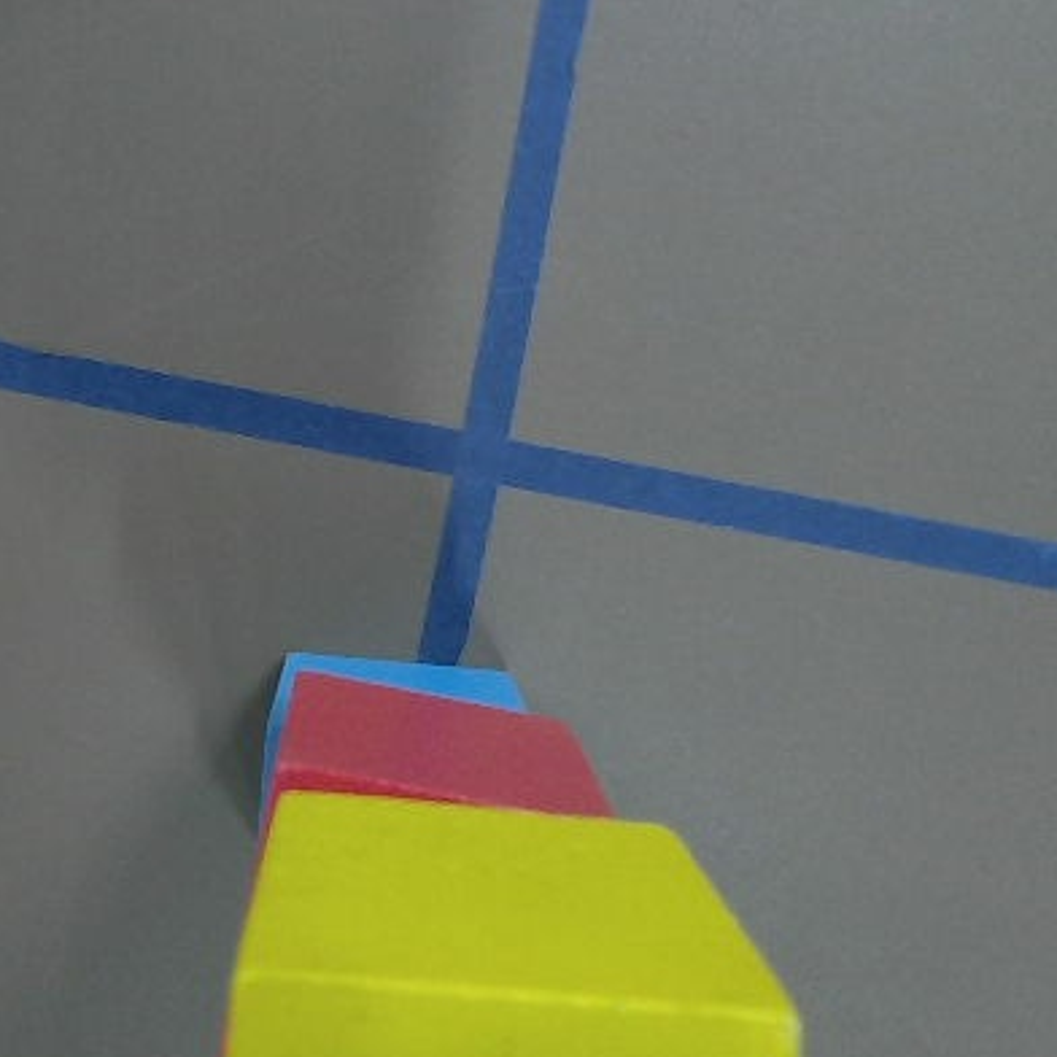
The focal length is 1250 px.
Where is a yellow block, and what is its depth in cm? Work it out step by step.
Pixel: (435, 950)
Endpoints: (244, 945), (750, 945)
Apparent size = 750 - 244 = 506 px
True size: about 5.4 cm
Depth = focal length * true size / apparent size = 1250 * 5.4 / 506 = 13.3 cm
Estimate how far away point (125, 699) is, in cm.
27.4
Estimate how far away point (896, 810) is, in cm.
27.6
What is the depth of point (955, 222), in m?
0.26
